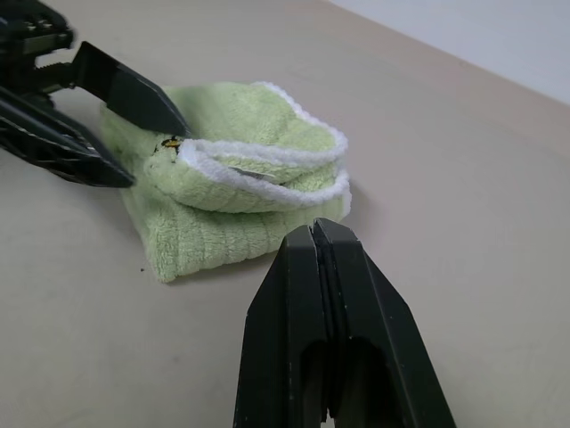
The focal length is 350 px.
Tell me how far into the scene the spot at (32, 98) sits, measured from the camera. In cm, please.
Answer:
15 cm
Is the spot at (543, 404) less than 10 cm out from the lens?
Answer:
nope
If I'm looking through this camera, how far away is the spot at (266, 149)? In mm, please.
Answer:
176 mm
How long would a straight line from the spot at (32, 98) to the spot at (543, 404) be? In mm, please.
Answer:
270 mm
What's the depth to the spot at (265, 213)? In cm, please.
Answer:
19 cm
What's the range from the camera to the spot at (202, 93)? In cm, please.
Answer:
24 cm
